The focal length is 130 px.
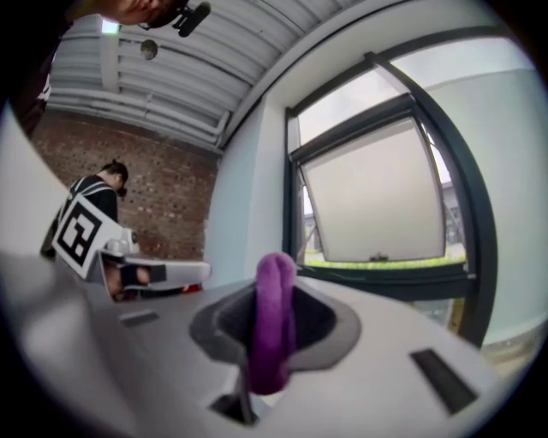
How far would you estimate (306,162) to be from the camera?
82.3 centimetres

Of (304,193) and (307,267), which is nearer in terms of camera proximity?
(307,267)

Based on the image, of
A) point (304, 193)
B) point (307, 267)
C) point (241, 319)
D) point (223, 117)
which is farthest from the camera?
point (223, 117)

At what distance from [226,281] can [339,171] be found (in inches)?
38.50

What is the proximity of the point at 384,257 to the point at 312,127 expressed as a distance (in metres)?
1.051

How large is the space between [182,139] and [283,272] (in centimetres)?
197.2

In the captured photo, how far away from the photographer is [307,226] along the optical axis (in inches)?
34.12

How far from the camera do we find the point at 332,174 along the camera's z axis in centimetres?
77.8

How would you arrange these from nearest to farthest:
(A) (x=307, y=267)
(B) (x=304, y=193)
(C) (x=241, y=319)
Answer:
1. (C) (x=241, y=319)
2. (A) (x=307, y=267)
3. (B) (x=304, y=193)

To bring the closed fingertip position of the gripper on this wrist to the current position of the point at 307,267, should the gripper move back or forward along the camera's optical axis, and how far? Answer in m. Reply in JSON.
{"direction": "forward", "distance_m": 0.509}

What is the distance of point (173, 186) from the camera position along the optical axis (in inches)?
47.96

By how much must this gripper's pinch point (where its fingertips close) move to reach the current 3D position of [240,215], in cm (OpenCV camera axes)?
(-19.3, -6.0, 60.6)

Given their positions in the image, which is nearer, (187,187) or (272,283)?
(272,283)

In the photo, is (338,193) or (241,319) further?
(338,193)

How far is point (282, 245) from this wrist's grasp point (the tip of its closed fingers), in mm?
656

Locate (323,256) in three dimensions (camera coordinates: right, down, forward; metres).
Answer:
(0.364, 0.305, 0.932)

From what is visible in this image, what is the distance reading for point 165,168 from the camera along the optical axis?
1.171m

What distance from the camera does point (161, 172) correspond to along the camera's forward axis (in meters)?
1.140

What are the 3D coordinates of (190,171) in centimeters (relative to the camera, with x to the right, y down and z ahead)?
(-103.2, -54.6, 135.6)

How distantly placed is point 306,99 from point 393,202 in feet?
3.711

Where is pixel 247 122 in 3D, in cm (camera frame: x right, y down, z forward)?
(-27.2, -92.0, 108.9)

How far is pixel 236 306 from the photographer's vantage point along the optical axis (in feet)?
0.225

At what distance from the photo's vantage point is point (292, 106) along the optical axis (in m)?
1.036

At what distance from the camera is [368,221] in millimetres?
666

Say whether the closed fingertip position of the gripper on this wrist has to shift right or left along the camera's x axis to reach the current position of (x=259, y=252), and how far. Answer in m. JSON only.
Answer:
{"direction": "left", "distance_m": 0.073}

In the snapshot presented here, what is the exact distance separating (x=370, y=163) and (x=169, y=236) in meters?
1.819

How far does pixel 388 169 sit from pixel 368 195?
0.180 metres
